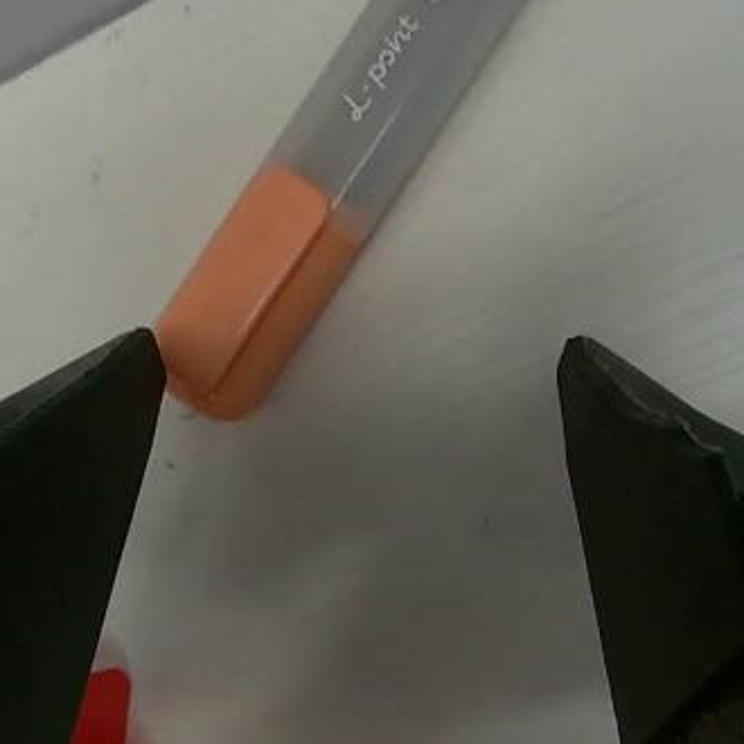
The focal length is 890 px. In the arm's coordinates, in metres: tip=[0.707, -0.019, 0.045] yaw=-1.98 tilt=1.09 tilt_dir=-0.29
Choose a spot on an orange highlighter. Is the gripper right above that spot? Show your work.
Orange highlighter: at (361, 215)
Spot straight below the gripper: (378, 365)
Offset right in the image: about -0.001 m
Offset up in the image: about 0.028 m
Image right, in the arm's axes = (cos(yaw), sin(yaw)) = (cos(-1.98), sin(-1.98)) = (-0.398, -0.917)
Image up, in the arm's axes = (-sin(yaw), cos(yaw)) = (0.917, -0.398)
Move = offset right * image right + offset up * image up = -0.001 * (-0.398, -0.917) + 0.028 * (0.917, -0.398) = (0.026, -0.010) m
New position = tip + move = (0.707, -0.019) + (0.026, -0.010) = (0.733, -0.029) m
Distance to move = sqrt(0.026^2 + (-0.010)^2) = 0.028 m
Lined up (within 0.02 m)? 0.028 >= 0.02, so no
